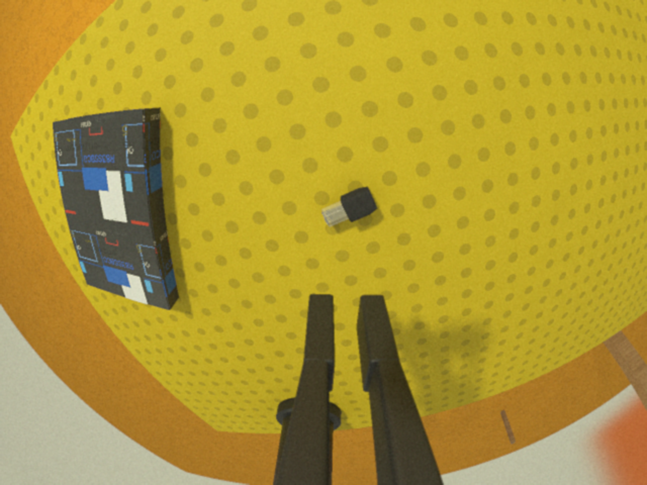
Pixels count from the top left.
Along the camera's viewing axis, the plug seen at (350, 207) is 17 cm out.
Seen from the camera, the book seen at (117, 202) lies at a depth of 17 cm.
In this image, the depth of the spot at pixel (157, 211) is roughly 18 cm.
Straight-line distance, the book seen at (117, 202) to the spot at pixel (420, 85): 24 cm.
